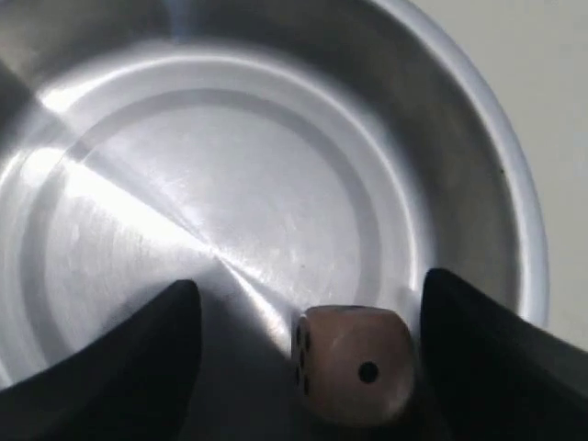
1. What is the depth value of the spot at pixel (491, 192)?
Roughly 5.2 in from the viewpoint.
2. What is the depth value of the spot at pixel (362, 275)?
Roughly 6.3 in from the viewpoint.
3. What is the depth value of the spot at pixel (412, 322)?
Roughly 6.0 in from the viewpoint.
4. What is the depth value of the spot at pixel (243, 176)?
Roughly 6.4 in from the viewpoint.
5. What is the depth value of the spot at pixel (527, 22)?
Roughly 8.0 in from the viewpoint.
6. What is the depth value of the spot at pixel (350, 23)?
Roughly 5.8 in from the viewpoint.
